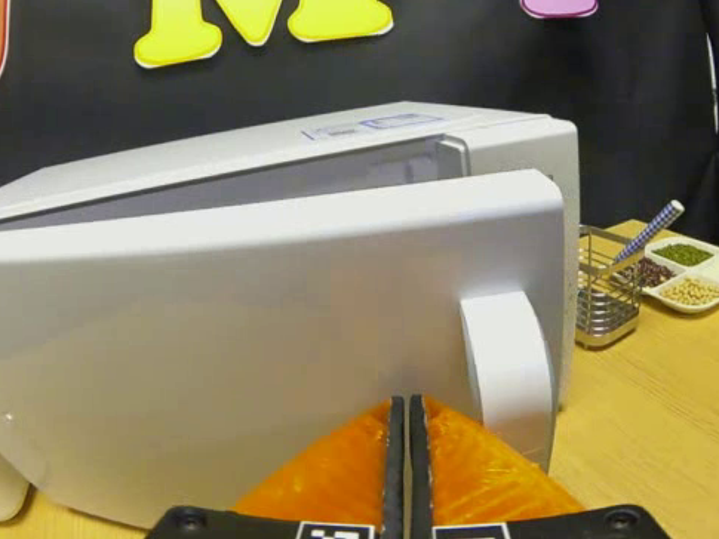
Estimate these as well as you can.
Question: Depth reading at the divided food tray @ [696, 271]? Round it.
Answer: I'd say 45 centimeters.

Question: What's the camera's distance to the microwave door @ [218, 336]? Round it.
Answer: Depth: 13 centimeters.

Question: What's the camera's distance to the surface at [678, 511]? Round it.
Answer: Looks like 21 centimeters.

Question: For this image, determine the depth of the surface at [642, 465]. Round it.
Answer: Close to 26 centimeters.

